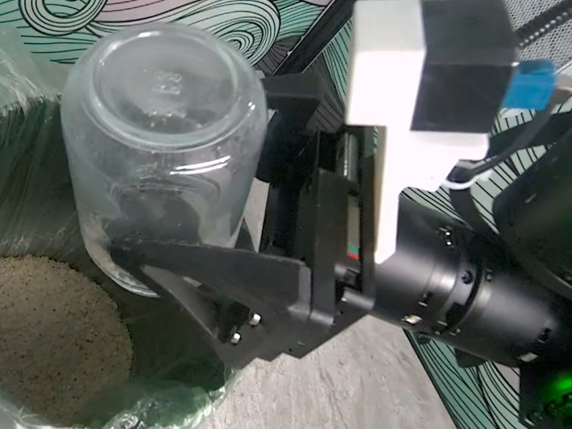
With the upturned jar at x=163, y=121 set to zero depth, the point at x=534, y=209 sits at 5 centimetres.
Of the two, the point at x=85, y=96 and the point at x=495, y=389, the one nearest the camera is the point at x=85, y=96.
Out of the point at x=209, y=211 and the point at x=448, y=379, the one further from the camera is the point at x=448, y=379.
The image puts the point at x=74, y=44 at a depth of 62 centimetres.
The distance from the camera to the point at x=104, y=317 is 44 centimetres.
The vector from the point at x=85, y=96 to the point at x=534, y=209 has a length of 18 centimetres.
